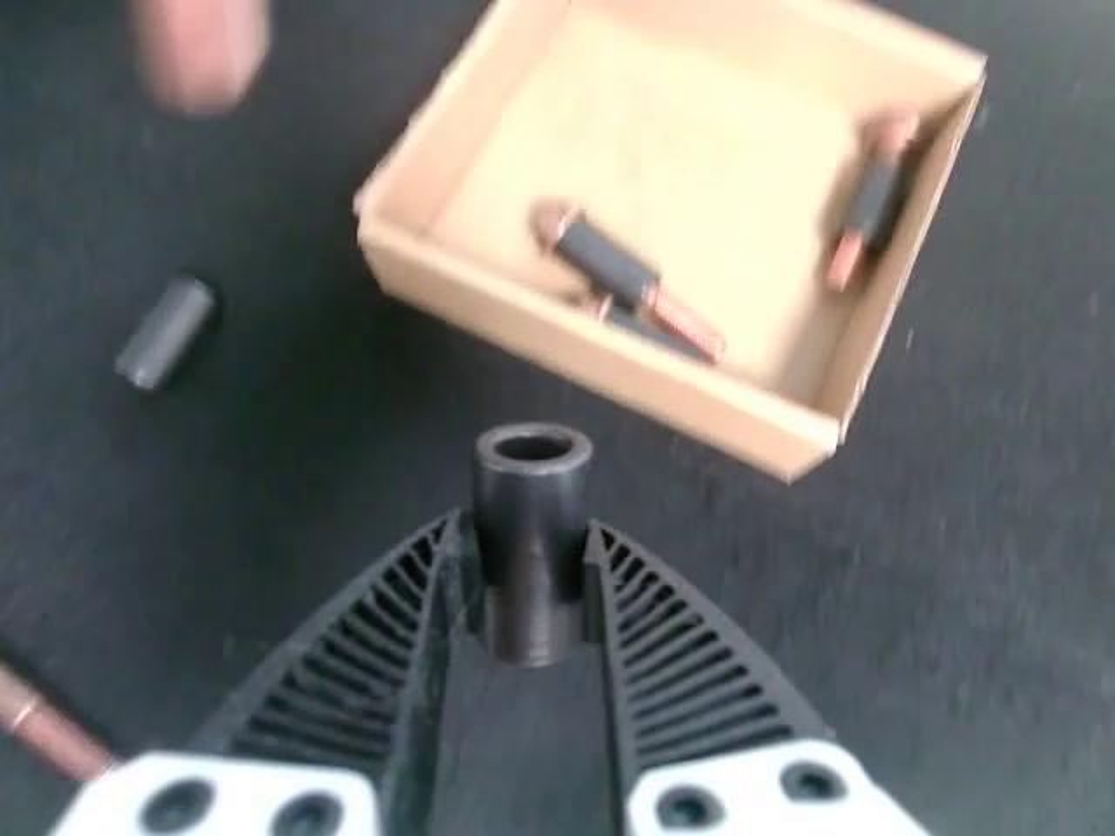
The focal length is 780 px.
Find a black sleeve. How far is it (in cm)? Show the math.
Location: (532, 540)
Edges: (519, 664), (534, 422)
Span in pixels = √((534 − 519)² + (664 − 422)²) = 242 px
Actual span ≈ 4.0 cm
Distance from the camera = focal length × actual span ÷ span in pixels = 780 × 4.0 ÷ 242 = 12.9 cm
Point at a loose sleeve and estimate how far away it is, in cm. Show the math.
Location: (166, 330)
Edges: (132, 386), (208, 280)
Span in pixels = √((208 − 132)² + (386 − 280)²) = 130 px
Actual span ≈ 4.4 cm
Distance from the camera = focal length × actual span ÷ span in pixels = 780 × 4.4 ÷ 130 = 26.4 cm
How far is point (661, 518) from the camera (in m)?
0.25
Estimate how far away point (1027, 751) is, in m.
0.23
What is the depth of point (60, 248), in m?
0.27
